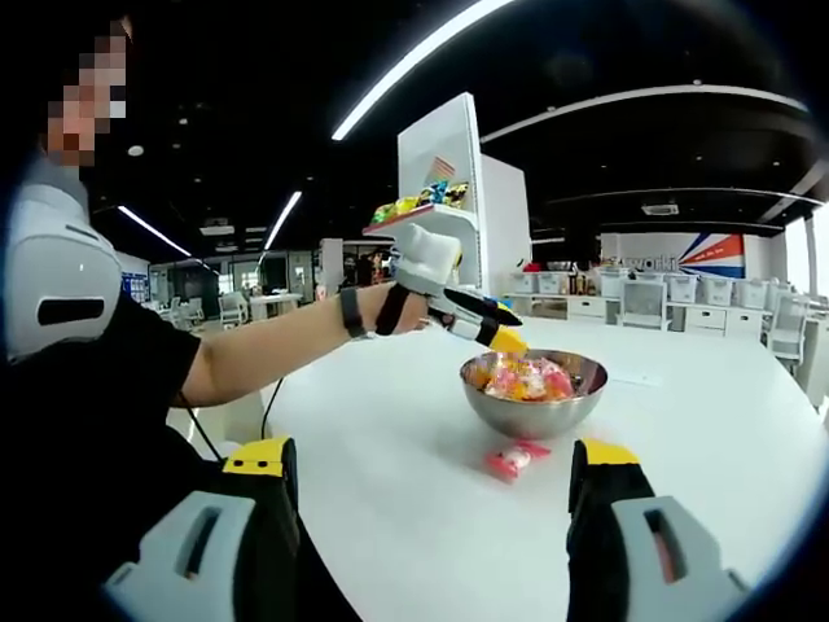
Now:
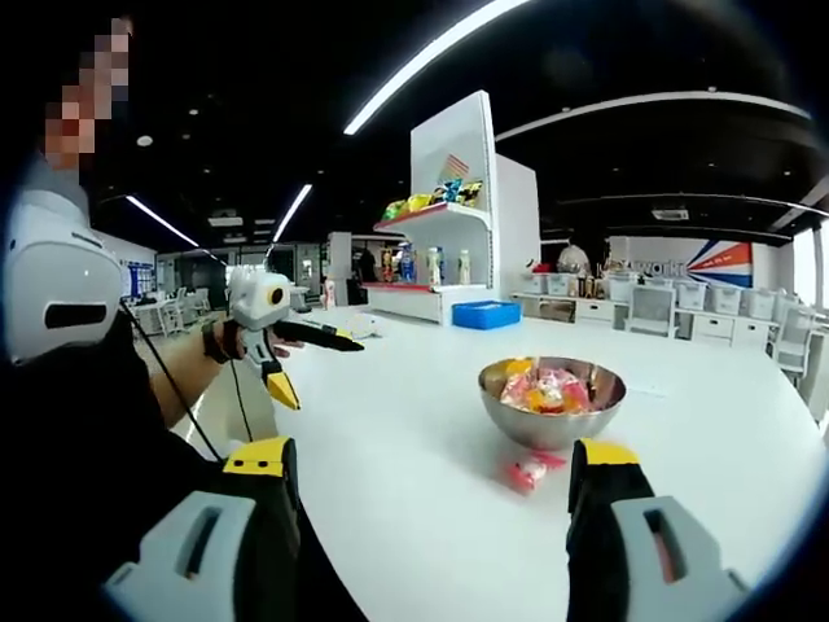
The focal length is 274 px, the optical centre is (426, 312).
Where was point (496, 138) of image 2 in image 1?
[482, 139]
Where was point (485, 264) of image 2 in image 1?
[473, 265]
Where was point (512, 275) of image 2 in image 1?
[502, 275]
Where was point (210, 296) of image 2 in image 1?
[204, 305]
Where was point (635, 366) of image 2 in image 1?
[625, 358]
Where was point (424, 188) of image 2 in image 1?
[411, 191]
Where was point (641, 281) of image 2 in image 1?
[632, 276]
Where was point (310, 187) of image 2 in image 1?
[300, 194]
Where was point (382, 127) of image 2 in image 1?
[369, 132]
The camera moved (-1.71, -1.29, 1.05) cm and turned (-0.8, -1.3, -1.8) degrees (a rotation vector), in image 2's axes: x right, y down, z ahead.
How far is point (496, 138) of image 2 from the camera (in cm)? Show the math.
Same point in image 1: (482, 139)
Lens distortion: too large to triangulate
Depth ~ 285.8 cm
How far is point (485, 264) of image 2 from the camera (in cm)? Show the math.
Same point in image 1: (473, 265)
Lens distortion: small
With the camera's turn undone = (473, 265) rotated by (0.8, 1.3, 1.8) degrees = (481, 262)
Parallax in x = 481 - 485 = -4 px, too small to triangulate
Depth ~ 135.3 cm
